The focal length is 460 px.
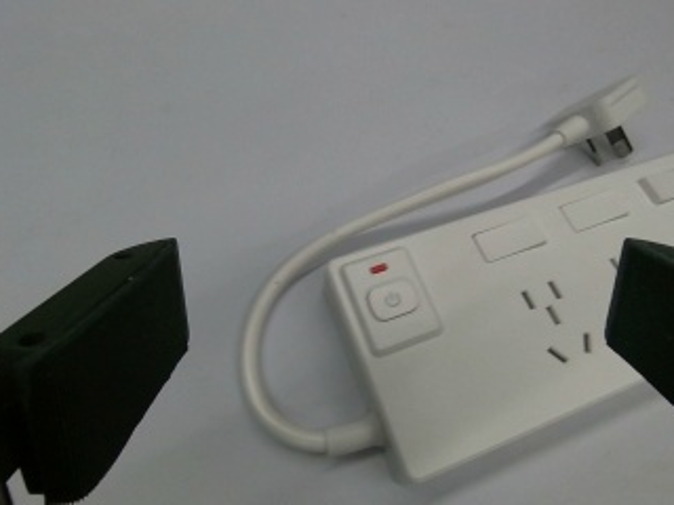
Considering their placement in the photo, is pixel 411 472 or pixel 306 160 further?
pixel 306 160

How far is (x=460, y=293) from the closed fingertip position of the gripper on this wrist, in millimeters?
73

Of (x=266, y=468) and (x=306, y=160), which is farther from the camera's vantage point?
(x=306, y=160)

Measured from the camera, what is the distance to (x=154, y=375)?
0.276 ft

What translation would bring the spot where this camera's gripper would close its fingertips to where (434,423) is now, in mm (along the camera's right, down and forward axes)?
(17, 52, 44)

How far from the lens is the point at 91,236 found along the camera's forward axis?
0.214m

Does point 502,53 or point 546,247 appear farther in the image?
point 502,53

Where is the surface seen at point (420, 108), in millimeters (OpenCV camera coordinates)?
(47, -80, 252)

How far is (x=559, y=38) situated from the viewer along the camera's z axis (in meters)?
0.279

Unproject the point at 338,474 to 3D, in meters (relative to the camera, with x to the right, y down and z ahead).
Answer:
(0.001, 0.084, 0.172)

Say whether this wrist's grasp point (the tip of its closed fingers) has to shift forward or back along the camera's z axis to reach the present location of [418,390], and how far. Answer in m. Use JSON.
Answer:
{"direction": "forward", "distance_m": 0.049}

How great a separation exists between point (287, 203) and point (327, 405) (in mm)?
96

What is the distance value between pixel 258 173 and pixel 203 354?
0.300ft

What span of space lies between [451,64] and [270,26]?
0.111 metres

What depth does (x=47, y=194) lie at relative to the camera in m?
0.222

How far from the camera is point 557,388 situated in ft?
0.532

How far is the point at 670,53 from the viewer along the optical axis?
0.275m

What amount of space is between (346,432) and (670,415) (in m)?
0.137

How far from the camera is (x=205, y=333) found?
0.195 m

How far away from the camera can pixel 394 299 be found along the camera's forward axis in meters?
0.174

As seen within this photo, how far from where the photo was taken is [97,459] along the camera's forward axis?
71 millimetres

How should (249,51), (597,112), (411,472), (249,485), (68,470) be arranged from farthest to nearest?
(249,51), (597,112), (249,485), (411,472), (68,470)

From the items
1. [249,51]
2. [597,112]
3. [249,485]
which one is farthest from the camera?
[249,51]

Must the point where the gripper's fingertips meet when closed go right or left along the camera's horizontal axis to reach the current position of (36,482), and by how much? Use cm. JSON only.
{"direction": "left", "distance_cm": 5.8}

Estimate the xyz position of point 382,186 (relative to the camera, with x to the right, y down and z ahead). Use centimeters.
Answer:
(2.3, -3.3, 22.9)

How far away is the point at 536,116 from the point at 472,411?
174mm

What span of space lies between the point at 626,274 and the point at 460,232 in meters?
0.105
